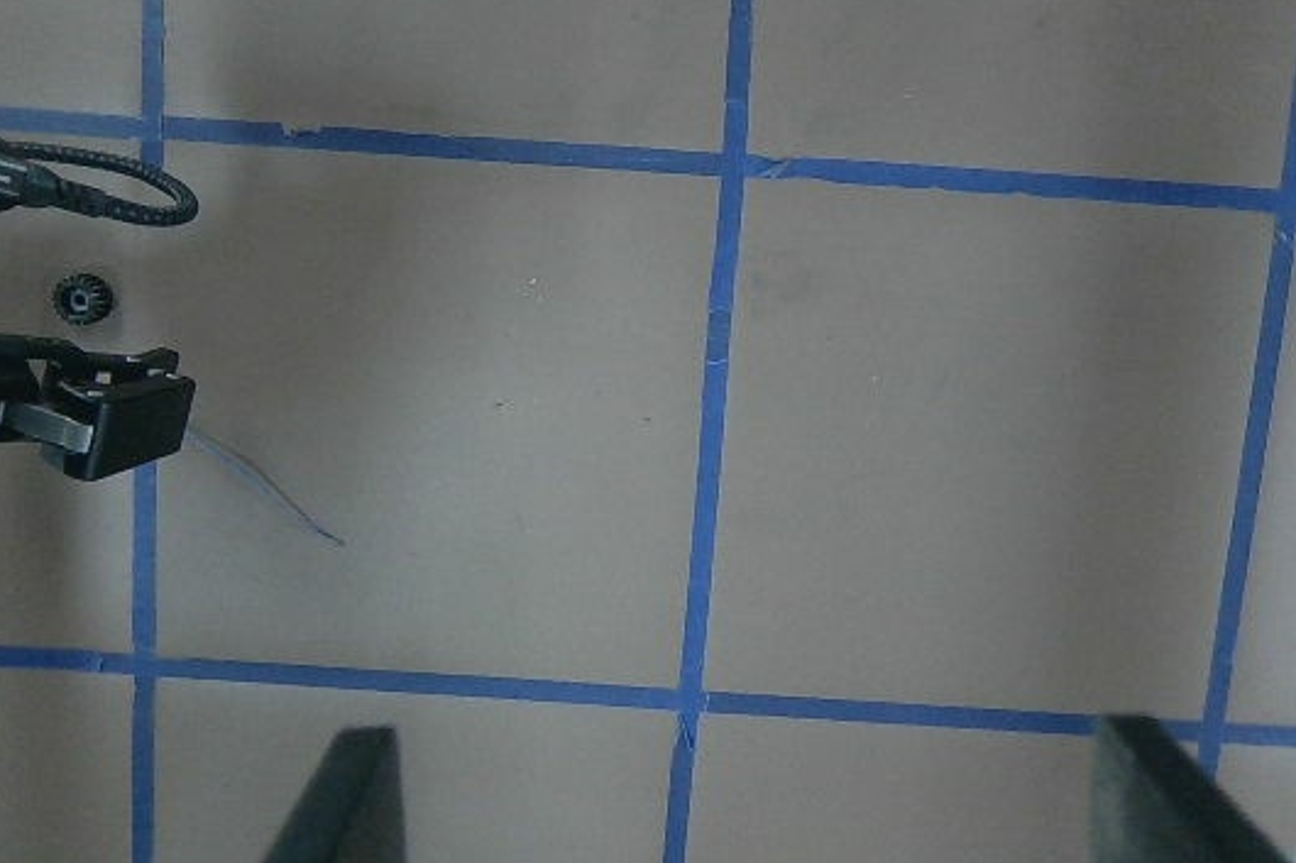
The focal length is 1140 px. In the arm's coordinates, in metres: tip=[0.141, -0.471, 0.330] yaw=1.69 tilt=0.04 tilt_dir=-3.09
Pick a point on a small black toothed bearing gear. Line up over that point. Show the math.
Small black toothed bearing gear: at (81, 299)
Where the gripper would land: (683, 417)
Gap right in the image ≈ -0.255 m
Gap up in the image ≈ 0.059 m
Image right, in the arm's axes = (cos(yaw), sin(yaw)) = (cos(1.69), sin(1.69)) = (-0.119, 0.993)
Image up, in the arm's axes = (-sin(yaw), cos(yaw)) = (-0.993, -0.119)
Move = gap right × image right + gap up × image up = -0.255 × (-0.119, 0.993) + 0.059 × (-0.993, -0.119) = (-0.028, -0.260) m
Target = tip + move = (0.141, -0.471) + (-0.028, -0.260) = (0.113, -0.731) m
Distance to move = √((-0.028)² + (-0.260)²) = 0.262 m
Lined up to begin with (within 0.02 m)? 0.262 ≥ 0.02, so no
